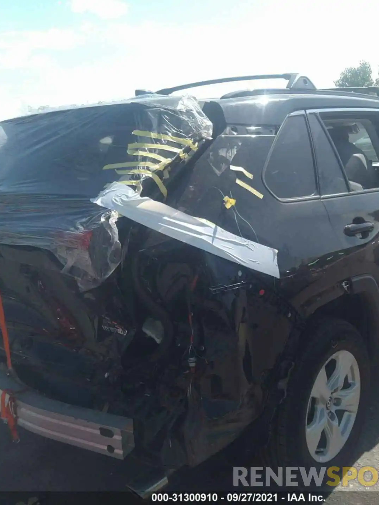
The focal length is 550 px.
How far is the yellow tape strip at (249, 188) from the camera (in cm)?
246.3
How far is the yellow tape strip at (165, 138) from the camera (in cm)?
258.4
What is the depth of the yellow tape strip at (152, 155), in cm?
250.6
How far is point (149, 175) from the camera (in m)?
2.373
